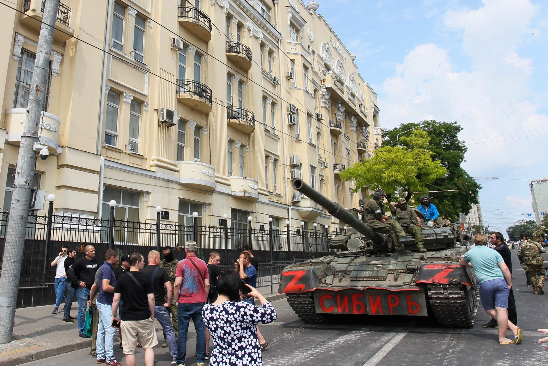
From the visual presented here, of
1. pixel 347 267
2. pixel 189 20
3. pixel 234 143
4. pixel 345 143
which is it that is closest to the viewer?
pixel 347 267

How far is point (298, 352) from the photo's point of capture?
5.89 m

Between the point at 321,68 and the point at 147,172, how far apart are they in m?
21.7

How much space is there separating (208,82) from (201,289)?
48.7 feet

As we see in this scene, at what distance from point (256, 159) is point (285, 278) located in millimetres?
14262

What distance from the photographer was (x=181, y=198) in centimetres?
1655

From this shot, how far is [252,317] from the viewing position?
2.96m

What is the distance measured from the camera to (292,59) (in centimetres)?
2781

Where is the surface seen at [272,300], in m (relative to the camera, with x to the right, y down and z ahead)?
(-0.05, 3.66, 12.73)

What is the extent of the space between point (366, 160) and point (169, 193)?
14.7 m

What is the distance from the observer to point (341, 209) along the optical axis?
712cm

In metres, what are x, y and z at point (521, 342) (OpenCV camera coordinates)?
(3.59, 2.31, 5.93)

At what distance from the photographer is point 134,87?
15211mm

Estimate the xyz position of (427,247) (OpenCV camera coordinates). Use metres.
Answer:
(3.46, 1.46, 9.20)

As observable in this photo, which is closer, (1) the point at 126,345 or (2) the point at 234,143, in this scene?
(1) the point at 126,345

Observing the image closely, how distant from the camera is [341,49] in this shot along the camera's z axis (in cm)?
3959

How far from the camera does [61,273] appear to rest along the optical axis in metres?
9.14

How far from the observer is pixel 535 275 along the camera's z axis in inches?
458

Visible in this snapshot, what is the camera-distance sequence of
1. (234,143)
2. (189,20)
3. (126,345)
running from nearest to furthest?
(126,345)
(189,20)
(234,143)

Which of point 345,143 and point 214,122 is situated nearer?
point 214,122

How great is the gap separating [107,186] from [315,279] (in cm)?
905

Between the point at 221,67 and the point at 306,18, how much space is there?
15.2 meters

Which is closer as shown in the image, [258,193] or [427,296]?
[427,296]
